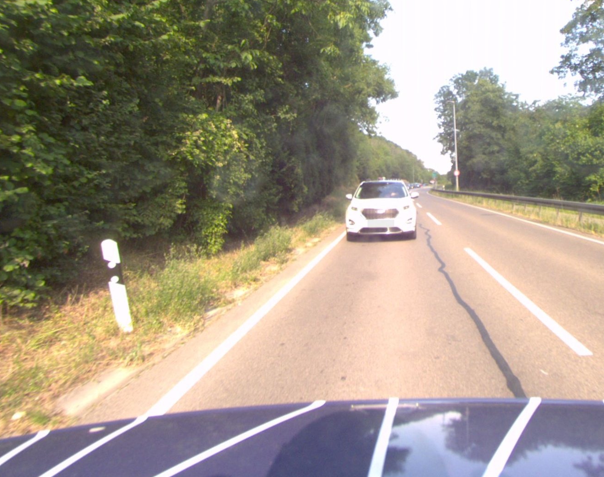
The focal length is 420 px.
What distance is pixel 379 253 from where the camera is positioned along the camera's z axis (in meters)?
9.98

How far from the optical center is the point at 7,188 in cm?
491

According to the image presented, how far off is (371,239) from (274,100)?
4.88m

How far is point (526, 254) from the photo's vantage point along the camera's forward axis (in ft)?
28.1

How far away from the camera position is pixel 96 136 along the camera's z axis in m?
6.27

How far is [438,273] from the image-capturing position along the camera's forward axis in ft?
24.4

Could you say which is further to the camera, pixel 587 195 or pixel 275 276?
pixel 587 195

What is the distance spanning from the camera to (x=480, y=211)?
20927 millimetres

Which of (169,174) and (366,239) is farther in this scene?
(366,239)

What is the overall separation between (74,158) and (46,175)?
1.71 ft

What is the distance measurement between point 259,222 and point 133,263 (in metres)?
4.39

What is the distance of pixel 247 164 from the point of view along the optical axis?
9.99 m

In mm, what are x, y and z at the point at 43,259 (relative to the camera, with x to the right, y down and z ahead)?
(-2927, 199, 5817)

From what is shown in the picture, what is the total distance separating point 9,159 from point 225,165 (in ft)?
14.8

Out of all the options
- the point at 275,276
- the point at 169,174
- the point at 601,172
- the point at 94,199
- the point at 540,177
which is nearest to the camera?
the point at 94,199

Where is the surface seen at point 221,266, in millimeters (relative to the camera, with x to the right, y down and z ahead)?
(-1485, 531, 9150)

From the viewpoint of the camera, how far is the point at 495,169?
137 ft

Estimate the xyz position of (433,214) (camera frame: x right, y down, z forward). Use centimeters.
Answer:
(671, -114, 2027)

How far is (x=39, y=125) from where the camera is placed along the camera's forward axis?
549 cm

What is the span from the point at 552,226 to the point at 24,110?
46.4ft

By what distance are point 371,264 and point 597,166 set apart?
16488mm

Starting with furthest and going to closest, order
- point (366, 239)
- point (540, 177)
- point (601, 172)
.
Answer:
point (540, 177)
point (601, 172)
point (366, 239)

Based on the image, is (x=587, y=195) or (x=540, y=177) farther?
(x=540, y=177)
